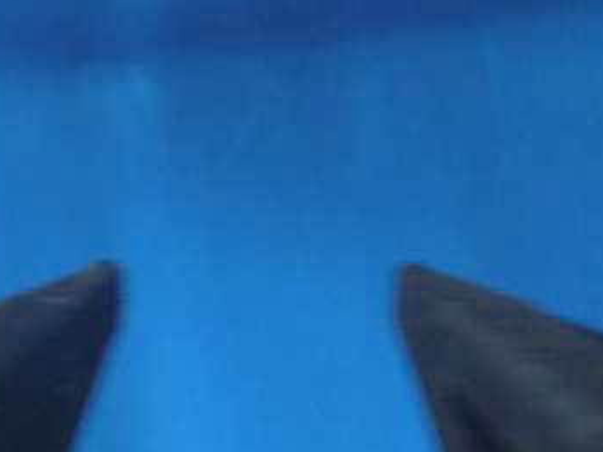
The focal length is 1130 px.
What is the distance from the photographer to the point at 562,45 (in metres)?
0.28

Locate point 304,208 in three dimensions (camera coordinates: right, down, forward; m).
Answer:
(0.001, -0.004, 0.271)

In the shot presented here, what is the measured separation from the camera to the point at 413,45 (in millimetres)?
275

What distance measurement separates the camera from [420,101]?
274mm

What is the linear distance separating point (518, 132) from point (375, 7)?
4.6 centimetres

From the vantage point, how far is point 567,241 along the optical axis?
274 millimetres

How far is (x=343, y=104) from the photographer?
0.27m

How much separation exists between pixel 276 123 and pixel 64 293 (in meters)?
0.14

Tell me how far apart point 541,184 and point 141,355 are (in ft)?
0.34

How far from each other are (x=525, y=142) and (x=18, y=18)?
0.13 meters

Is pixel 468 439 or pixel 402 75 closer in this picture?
pixel 468 439

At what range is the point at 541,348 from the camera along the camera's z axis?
110 millimetres

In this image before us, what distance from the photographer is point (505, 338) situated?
0.11 m

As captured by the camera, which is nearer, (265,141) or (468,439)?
(468,439)

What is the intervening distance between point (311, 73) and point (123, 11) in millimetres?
48

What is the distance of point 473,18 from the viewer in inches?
10.85

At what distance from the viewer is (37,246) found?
0.875 feet

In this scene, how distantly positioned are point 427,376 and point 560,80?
0.15 meters

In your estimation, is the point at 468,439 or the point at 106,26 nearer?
the point at 468,439

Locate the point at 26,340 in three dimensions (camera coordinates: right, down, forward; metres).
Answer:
(-0.028, 0.012, 0.114)

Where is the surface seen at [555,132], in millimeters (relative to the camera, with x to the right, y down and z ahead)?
(61, -23, 275)
